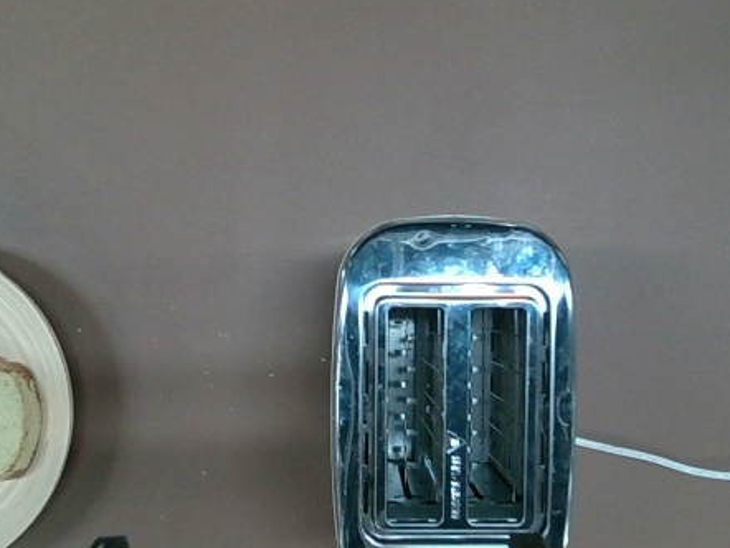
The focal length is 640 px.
Query: Which one is more in the foreground, the spot at (537, 474) or the spot at (299, 359)?
Result: the spot at (537, 474)
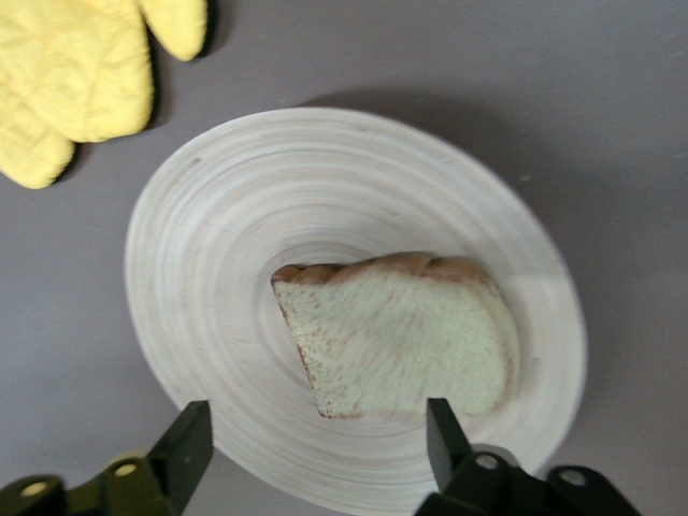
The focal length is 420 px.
Query: Which one is more in the foreground, the spot at (502, 70) or the spot at (143, 424)?
Result: the spot at (502, 70)
